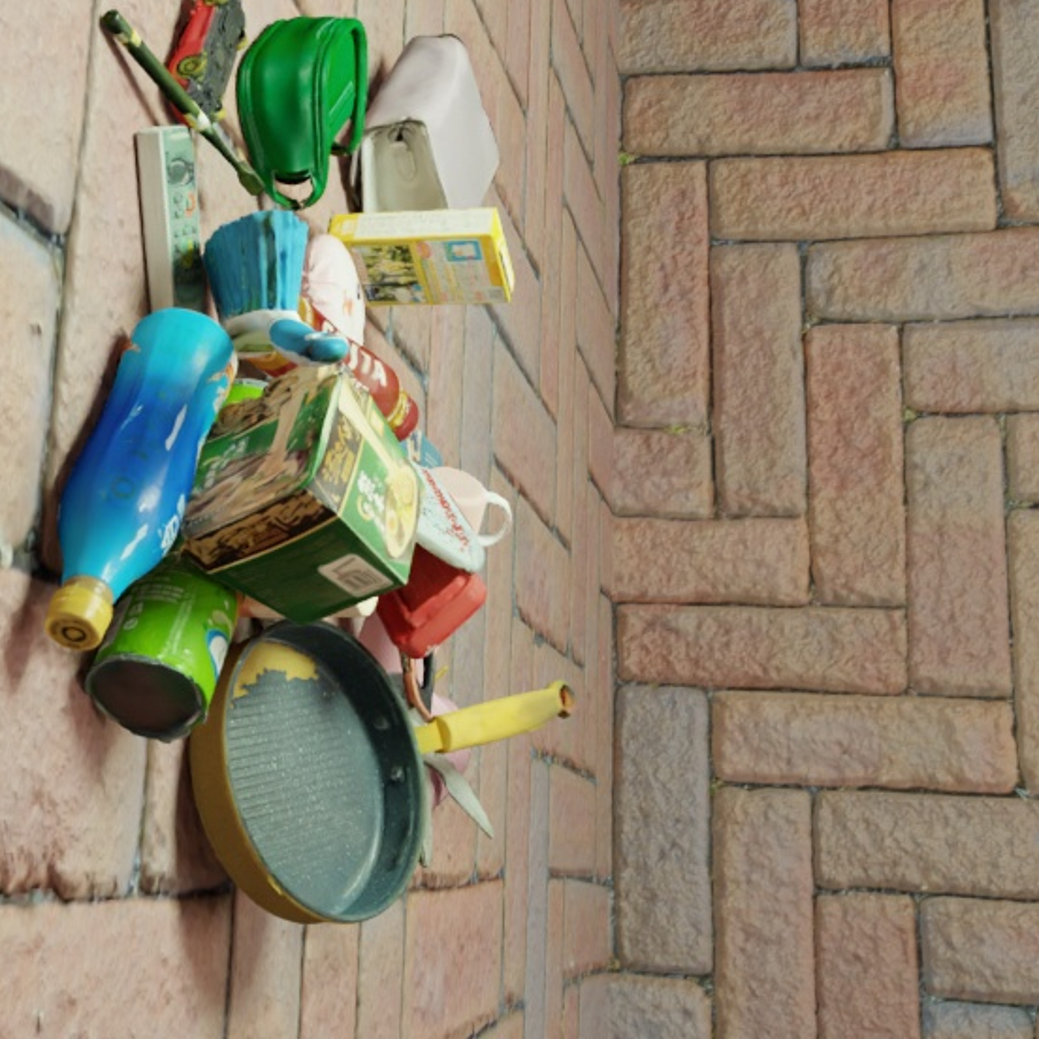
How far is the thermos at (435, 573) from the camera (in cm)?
139.5
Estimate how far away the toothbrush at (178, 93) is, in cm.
104.8
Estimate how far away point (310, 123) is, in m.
1.218
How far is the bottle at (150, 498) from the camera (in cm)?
92.7
